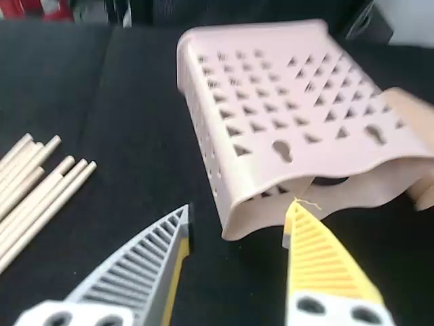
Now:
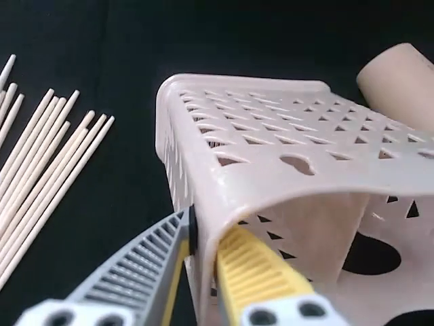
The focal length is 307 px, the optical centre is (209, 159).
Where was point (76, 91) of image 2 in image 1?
[57, 137]
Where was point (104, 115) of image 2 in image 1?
[83, 160]
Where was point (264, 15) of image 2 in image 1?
hidden
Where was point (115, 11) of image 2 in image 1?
[109, 70]
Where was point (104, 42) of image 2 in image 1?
[94, 95]
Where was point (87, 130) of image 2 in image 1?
[63, 178]
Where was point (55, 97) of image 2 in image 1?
[32, 144]
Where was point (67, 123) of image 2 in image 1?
[40, 170]
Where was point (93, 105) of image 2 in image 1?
[74, 152]
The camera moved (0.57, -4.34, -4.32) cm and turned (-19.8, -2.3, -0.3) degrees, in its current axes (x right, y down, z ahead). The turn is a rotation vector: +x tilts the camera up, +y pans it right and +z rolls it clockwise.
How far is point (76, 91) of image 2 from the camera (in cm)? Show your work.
In image 1: (57, 137)
Lens distortion: small
Without the rotation = (57, 137) rotated by (19.8, 2.3, 0.3) degrees = (60, 24)
Parallax in y = 24 − 91 = -67 px
Pixels from centre = 24 − 159 = -135 px
Depth = (focal length × move down − pixels from centre × move ahead) / parallax = (307 × (-4.34) − (-135) × (-4.32)) / (-67) = (-1332.38 − 583.2) / (-67) = -1915.58 / (-67) = 28.6 cm
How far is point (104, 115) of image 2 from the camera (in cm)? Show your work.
In image 1: (83, 160)
Lens distortion: small
Without the rotation = (83, 160) rotated by (19.8, 2.3, 0.3) degrees = (90, 50)
Parallax in y = 50 − 115 = -65 px
Pixels from centre = 50 − 159 = -109 px
Depth = (focal length × move down − pixels from centre × move ahead) / parallax = (307 × (-4.34) − (-109) × (-4.32)) / (-65) = (-1332.38 − 470.88) / (-65) = -1803.26 / (-65) = 27.7 cm
